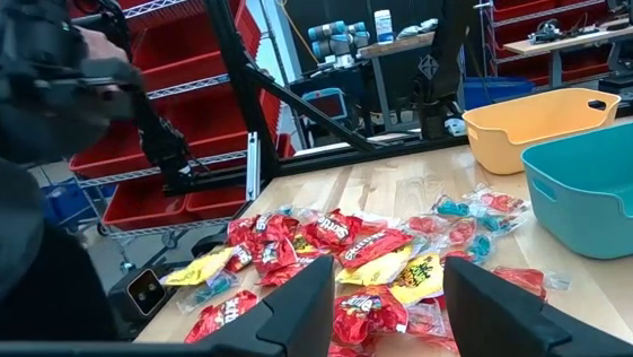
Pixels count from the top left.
Which horizontal direction in the frame leads the red packet near column 221, row 314 to the candy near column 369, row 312?
Right
Which direction, right or left, gets the red packet near column 221, row 314 over to the yellow packet near column 419, row 281?
Right
